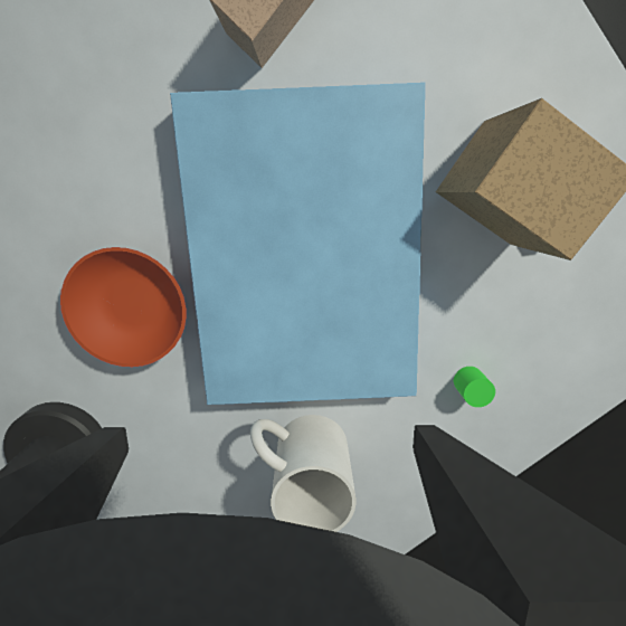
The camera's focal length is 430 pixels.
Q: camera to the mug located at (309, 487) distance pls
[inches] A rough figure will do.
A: 16 inches
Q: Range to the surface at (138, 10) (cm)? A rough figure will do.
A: 32 centimeters
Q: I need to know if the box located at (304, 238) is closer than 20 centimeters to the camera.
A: no
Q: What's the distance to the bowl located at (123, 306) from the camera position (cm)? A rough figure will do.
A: 38 centimeters
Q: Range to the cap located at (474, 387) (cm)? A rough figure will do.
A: 38 centimeters
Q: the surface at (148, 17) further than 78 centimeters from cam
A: no
